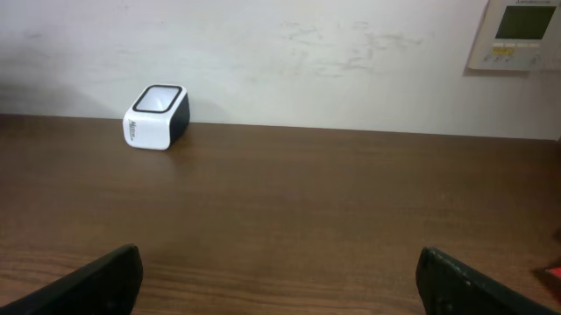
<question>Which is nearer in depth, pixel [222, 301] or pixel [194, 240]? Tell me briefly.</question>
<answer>pixel [222, 301]</answer>
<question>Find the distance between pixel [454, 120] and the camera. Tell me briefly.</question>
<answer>Maybe 0.60 meters.</answer>
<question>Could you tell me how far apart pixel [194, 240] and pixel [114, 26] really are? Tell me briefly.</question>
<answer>roughly 0.48 meters</answer>
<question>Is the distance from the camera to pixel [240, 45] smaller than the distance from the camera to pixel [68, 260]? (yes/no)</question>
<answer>no</answer>
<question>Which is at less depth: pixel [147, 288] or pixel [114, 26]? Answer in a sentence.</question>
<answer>Pixel [147, 288] is the nearer one.</answer>
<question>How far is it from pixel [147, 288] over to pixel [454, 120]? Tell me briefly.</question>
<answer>About 0.63 meters apart.</answer>
